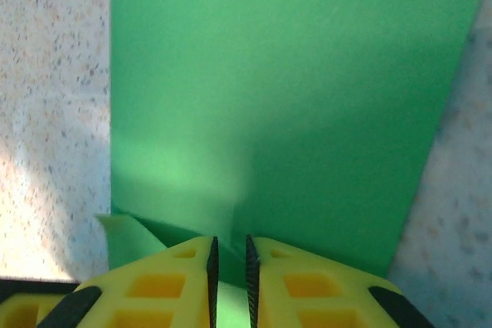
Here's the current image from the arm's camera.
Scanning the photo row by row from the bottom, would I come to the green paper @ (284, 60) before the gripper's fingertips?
no
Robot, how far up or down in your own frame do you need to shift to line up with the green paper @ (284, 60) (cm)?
up by 5.1 cm
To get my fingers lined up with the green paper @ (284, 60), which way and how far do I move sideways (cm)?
right by 1.3 cm
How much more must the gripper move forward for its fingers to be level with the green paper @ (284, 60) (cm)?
about 1.6 cm
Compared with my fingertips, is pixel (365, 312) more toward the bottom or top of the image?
bottom
